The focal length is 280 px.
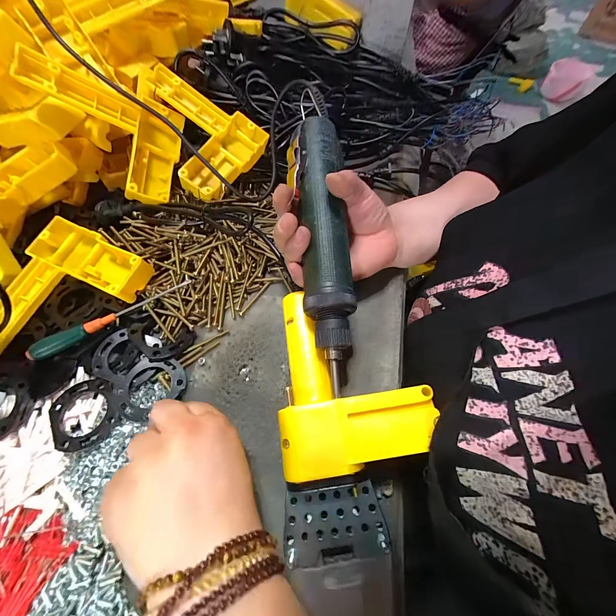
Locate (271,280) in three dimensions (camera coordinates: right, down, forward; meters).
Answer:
(-0.040, -0.030, 0.304)

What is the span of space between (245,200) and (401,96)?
1.049 feet

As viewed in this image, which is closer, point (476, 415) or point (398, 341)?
point (476, 415)

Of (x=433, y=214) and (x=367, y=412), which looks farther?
(x=433, y=214)

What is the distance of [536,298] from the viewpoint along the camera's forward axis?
17.6 cm

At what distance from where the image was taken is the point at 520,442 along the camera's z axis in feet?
0.590

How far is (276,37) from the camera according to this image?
0.420 m

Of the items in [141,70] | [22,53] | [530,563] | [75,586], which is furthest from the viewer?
[141,70]

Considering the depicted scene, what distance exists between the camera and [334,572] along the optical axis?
0.181 metres

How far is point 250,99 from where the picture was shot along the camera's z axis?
36.6cm

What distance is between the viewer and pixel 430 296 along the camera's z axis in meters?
0.254

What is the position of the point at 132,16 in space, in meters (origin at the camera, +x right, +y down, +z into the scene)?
(-0.200, -0.333, 0.319)

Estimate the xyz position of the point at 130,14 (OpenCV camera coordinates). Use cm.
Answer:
(-20.1, -33.2, 31.7)

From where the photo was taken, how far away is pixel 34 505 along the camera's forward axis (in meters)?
0.215

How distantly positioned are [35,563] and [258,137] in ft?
1.452

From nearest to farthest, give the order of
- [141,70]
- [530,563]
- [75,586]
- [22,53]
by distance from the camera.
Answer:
[530,563] < [75,586] < [22,53] < [141,70]

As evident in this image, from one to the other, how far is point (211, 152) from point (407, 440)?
374mm

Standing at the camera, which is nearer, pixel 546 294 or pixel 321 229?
pixel 546 294

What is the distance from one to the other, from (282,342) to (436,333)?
138 mm

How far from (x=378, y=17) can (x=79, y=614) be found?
759mm

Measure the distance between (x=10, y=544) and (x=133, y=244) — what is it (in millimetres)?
263

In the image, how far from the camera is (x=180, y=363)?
26.5 centimetres

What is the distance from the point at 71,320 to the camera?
0.272 m
